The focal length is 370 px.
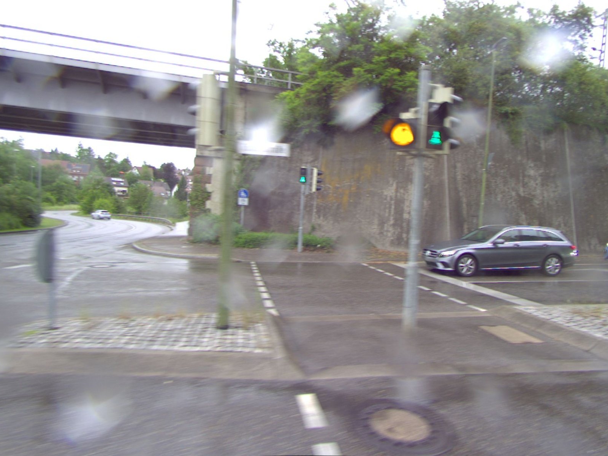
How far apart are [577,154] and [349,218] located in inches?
418

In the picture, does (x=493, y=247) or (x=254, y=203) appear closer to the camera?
(x=493, y=247)

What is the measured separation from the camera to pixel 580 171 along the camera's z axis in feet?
54.3

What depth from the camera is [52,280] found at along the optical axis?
419cm

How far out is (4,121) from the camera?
73.4 ft

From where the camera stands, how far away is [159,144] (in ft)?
88.7

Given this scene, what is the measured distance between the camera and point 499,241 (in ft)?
35.9

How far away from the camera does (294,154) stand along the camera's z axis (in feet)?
58.9

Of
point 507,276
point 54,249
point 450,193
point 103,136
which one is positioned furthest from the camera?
point 103,136

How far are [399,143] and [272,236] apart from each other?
11.5 metres

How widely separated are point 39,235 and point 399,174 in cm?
1365

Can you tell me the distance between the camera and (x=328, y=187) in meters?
16.7

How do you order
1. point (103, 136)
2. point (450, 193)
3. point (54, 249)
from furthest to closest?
point (103, 136) → point (450, 193) → point (54, 249)

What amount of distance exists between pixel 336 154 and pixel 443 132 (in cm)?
1254

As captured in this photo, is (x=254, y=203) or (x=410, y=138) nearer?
(x=410, y=138)

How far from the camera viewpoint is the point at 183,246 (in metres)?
16.3

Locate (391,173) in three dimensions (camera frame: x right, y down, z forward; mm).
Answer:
(3720, -2237, 15827)

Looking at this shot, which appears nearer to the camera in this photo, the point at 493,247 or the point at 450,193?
the point at 493,247

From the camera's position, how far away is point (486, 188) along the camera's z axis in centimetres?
1541

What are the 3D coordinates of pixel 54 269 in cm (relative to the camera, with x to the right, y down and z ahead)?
(-289, 46, 437)

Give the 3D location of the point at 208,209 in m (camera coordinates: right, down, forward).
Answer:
(-5.07, -0.96, 20.01)

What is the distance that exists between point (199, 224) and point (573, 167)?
17.2 metres

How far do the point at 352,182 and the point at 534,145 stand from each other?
807 cm
